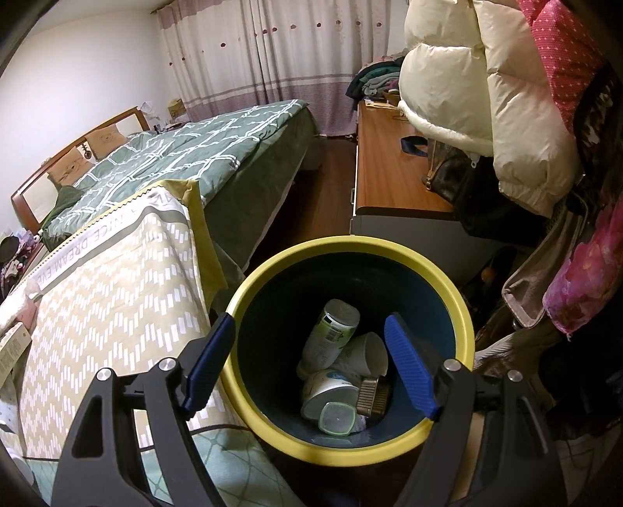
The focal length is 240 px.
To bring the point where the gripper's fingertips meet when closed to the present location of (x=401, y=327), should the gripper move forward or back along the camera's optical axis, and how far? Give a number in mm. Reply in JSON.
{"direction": "back", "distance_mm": 30}

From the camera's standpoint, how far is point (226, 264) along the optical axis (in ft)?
2.363

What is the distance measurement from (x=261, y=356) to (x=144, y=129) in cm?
324.0

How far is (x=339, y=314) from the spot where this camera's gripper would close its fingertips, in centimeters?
18.2

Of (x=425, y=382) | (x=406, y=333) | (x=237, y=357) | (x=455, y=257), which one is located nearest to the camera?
(x=425, y=382)

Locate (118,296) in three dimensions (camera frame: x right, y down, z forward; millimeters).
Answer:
(-198, 43, 188)

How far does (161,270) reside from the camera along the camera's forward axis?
8.12 inches

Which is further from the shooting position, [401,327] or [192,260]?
[192,260]

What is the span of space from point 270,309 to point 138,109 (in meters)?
3.286

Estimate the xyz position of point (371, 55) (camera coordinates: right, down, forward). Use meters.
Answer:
(0.696, -2.236, 1.920)

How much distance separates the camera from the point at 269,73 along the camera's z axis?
2163 mm

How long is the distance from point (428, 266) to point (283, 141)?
4.172 ft

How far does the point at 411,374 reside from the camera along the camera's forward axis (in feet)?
0.258

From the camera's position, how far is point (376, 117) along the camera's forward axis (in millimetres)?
1177

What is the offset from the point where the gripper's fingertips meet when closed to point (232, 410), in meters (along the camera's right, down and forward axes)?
(-0.054, 0.071, 0.005)

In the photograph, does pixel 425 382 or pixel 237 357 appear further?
pixel 237 357

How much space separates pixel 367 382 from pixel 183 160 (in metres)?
1.200

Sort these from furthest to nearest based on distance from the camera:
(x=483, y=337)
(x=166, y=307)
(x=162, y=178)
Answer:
(x=162, y=178) → (x=483, y=337) → (x=166, y=307)

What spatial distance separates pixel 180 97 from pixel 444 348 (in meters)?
3.717

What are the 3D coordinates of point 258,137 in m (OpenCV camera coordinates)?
(-0.257, -0.597, 1.089)

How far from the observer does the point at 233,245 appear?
837 millimetres

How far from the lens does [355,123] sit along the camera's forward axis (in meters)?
2.411

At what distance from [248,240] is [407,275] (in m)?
0.766

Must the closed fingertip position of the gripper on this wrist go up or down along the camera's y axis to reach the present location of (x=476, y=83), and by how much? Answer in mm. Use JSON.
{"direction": "up", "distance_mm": 215}

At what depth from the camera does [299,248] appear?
27.0cm

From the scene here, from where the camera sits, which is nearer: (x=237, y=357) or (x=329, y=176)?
(x=237, y=357)

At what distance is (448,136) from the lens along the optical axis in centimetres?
23.2
